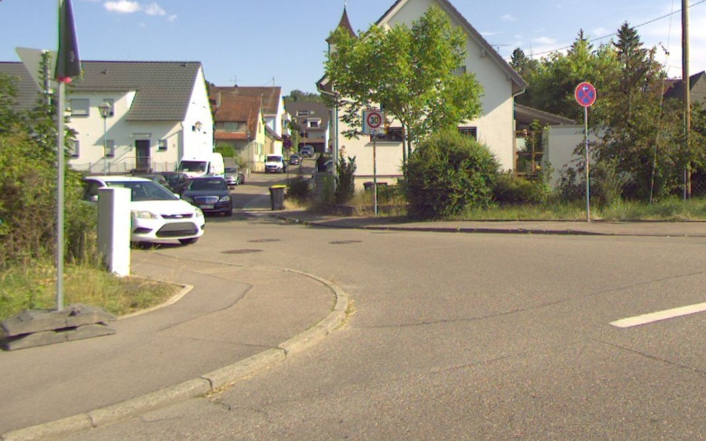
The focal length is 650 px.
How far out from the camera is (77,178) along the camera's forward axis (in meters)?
10.6

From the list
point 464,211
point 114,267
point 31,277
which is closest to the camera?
point 31,277

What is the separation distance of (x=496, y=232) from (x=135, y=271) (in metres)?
8.23

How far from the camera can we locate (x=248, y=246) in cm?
1341

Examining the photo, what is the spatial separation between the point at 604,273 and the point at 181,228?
9309 millimetres

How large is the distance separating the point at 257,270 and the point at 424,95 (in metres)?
18.0

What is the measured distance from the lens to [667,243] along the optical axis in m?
11.2

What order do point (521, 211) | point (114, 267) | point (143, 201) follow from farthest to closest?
1. point (521, 211)
2. point (143, 201)
3. point (114, 267)

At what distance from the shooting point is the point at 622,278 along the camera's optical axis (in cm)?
804

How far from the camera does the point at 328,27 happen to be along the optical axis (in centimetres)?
2311

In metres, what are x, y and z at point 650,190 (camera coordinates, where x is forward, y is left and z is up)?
(18.61, -8.99, 0.82)

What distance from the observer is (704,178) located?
20.7 meters

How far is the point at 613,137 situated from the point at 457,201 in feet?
16.8

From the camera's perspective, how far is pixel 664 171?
1847cm

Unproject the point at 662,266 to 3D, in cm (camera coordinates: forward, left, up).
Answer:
(879, -439, -65)

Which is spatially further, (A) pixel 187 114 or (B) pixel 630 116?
(A) pixel 187 114

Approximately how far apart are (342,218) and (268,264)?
1080cm

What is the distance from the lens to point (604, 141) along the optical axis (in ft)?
61.2

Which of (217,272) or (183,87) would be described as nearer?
(217,272)

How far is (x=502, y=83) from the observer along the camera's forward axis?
100 ft

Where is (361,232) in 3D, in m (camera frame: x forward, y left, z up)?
(16.15, -0.25, -0.26)

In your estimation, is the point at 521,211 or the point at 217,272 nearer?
the point at 217,272

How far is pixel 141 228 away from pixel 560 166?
14.5 m
